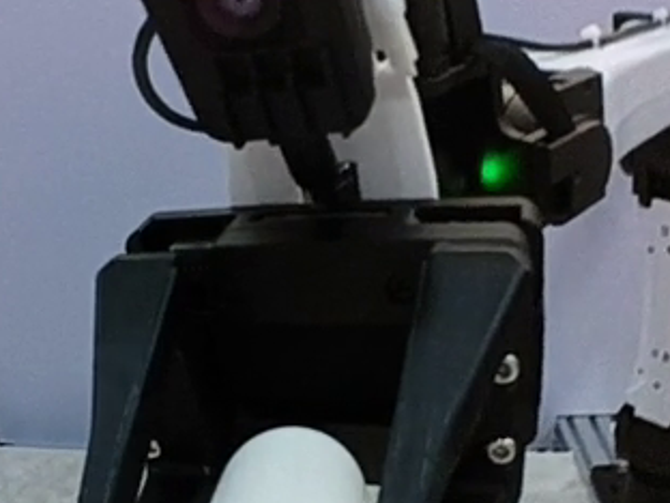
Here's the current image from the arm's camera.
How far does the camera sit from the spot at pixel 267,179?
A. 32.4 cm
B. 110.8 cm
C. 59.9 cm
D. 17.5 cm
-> D.
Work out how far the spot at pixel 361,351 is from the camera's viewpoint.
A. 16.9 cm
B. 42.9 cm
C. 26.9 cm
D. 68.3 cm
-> A.
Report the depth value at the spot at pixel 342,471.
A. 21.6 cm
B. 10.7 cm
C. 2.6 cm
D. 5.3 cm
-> B.
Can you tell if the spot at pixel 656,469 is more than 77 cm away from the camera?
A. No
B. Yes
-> A.
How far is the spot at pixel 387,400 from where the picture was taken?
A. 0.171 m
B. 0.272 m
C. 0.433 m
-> A.
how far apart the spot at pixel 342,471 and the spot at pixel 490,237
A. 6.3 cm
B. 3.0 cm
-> A.
